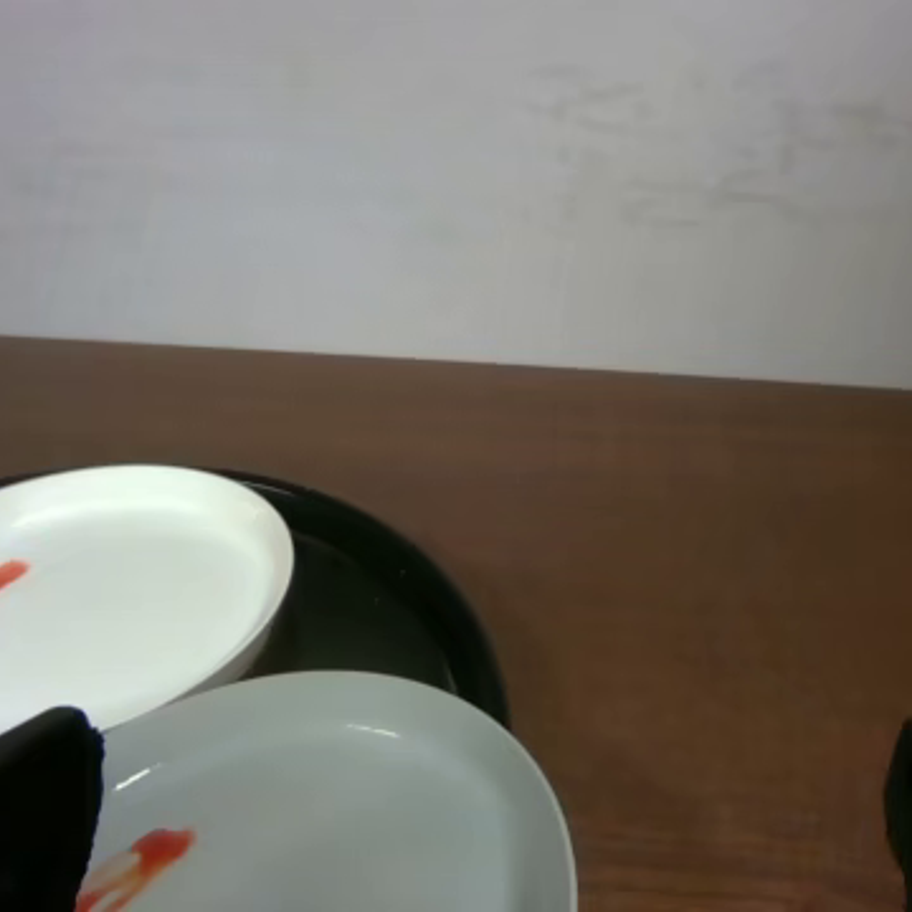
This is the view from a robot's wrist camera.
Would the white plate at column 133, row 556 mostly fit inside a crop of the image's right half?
no
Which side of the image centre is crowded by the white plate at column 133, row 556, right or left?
left
